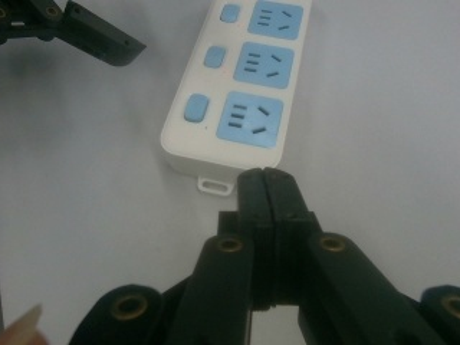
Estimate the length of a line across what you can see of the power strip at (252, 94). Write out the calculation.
True size ≈ 7.0 cm
Edge pixels: (181, 80), (291, 102)
Apparent size = √((291 − 181)² + (102 − 80)²) = 112 px
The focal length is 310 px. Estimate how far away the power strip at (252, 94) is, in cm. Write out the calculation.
Depth = focal length × true size ÷ apparent size = 310 × 7.0 ÷ 112 = 19.4 cm
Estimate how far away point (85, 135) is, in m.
0.212
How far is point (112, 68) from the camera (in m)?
0.235
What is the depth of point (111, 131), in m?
0.213
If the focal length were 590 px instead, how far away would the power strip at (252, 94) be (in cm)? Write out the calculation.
Depth = focal length × true size ÷ apparent size = 590 × 7.0 ÷ 112 = 36.9 cm
